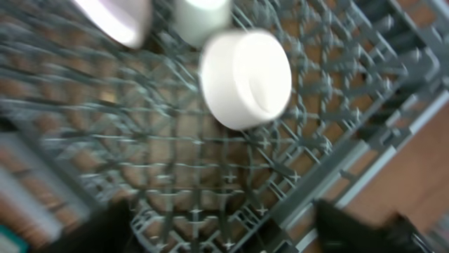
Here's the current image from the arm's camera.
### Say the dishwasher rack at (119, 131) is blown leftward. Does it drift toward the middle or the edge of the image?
the edge

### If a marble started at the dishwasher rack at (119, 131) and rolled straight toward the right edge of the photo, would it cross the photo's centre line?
yes

